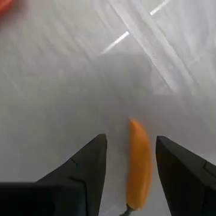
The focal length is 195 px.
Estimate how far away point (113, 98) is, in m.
0.117
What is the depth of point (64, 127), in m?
0.121
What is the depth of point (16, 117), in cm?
12.1
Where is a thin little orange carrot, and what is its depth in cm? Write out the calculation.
Pixel: (138, 163)
Opposite edges: (128, 168), (152, 170)
Apparent span = sqrt((152 - 128)**2 + (170 - 168)**2) = 24 px
Real span ~ 1.4 cm
Depth = focal length * real span / apparent span = 195 * 1.4 / 24 = 11.4 cm
